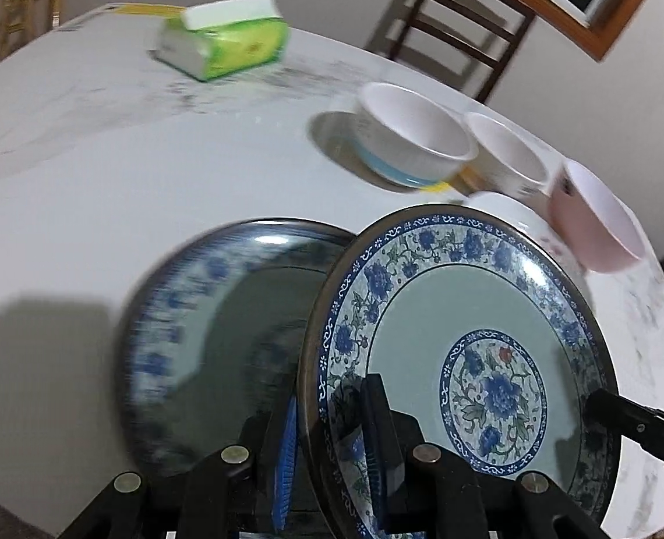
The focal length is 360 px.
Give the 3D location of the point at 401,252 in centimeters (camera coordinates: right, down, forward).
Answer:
(3.1, -0.8, 15.8)

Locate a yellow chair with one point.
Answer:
(17, 9)

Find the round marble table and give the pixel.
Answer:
[43, 178]

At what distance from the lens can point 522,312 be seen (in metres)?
0.180

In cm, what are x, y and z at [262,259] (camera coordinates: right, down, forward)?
(-4.2, -0.6, 21.4)

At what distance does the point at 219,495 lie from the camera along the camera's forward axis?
61mm

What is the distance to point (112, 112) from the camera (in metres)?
0.272

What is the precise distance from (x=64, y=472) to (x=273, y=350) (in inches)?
5.31

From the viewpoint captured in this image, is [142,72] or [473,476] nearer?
[473,476]

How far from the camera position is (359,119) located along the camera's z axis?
11.23 inches

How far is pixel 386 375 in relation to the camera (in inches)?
5.32

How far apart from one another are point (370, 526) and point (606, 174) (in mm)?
1776

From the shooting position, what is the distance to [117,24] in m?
0.400

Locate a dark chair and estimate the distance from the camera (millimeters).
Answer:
(452, 41), 870 millimeters

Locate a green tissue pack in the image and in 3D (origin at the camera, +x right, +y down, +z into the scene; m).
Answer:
(224, 41), at (-0.114, -0.247, 0.317)

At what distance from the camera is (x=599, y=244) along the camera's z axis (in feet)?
0.979

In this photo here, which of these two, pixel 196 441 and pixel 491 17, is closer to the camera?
pixel 196 441

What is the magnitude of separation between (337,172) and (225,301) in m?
0.166

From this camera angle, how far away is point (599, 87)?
95.1 cm

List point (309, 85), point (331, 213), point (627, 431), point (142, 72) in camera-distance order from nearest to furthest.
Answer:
point (627, 431) < point (331, 213) < point (142, 72) < point (309, 85)

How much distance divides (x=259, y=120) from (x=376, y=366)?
0.275 metres

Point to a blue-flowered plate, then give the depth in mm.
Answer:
[462, 364], 152 mm

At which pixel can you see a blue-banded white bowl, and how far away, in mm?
(410, 144), 260 mm
